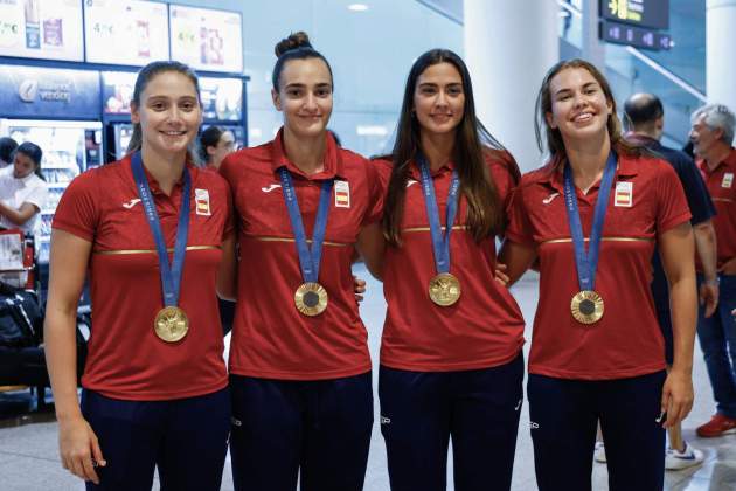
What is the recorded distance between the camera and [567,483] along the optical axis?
2.95 m

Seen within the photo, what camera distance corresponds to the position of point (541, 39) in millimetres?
10398

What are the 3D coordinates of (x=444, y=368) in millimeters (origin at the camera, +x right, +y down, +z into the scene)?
(235, 378, 2961)

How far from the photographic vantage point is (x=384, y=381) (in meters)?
3.04

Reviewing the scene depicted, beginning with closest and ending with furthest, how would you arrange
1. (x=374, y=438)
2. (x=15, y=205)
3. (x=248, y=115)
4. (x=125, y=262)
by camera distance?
(x=125, y=262) < (x=374, y=438) < (x=15, y=205) < (x=248, y=115)

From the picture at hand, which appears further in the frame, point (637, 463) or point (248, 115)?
point (248, 115)

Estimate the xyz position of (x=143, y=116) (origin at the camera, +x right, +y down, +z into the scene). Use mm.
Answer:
(-631, -362, 2709)

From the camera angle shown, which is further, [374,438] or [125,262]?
[374,438]

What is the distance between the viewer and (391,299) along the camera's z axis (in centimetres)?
306

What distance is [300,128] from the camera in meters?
2.90

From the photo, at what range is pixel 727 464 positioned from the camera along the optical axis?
16.2ft

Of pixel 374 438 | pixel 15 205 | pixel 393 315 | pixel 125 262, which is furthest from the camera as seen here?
pixel 15 205

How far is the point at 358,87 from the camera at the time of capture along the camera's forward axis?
13984 millimetres

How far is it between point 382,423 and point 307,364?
407mm

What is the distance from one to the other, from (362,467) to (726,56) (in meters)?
14.1

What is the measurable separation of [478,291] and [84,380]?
3.94 feet

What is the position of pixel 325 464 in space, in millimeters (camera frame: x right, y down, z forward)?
(-127, 653, 2881)

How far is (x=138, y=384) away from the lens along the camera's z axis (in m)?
2.60

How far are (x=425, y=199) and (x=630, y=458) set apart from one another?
101cm

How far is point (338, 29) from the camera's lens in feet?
45.0

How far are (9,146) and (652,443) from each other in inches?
284

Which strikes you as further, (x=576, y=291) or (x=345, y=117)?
(x=345, y=117)

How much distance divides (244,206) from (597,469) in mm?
2757
